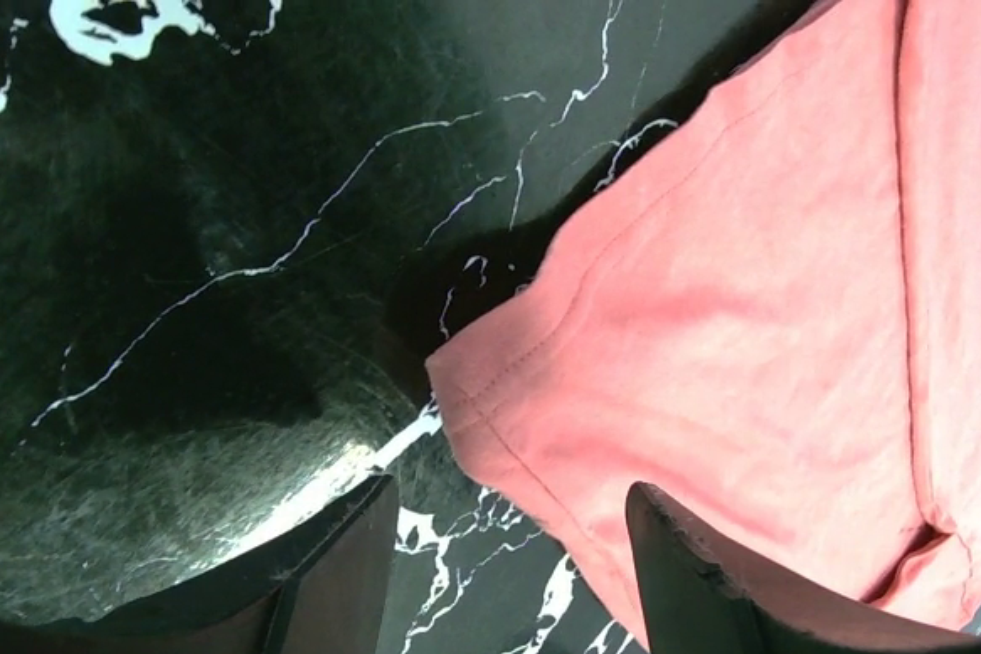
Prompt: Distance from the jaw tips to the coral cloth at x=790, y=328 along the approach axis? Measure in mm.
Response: 106mm

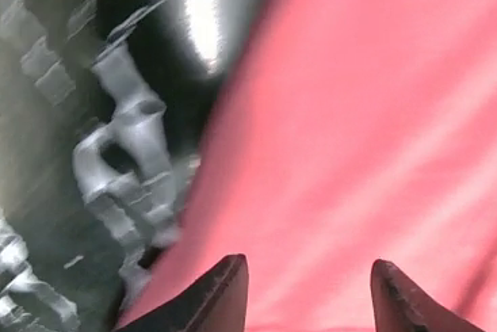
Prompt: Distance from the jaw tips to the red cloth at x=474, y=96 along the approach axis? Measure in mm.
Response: 91mm

